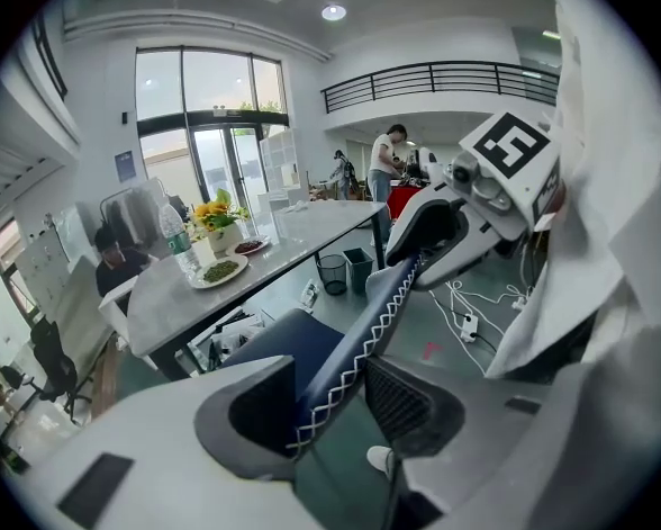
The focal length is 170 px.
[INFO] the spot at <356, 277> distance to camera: 135.4 centimetres.
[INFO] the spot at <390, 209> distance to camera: 163.9 centimetres.
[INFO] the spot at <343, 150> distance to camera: 541.4 centimetres.
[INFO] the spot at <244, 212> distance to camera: 55.6 centimetres.
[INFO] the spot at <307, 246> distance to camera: 47.2 centimetres.
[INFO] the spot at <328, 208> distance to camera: 91.2 centimetres.
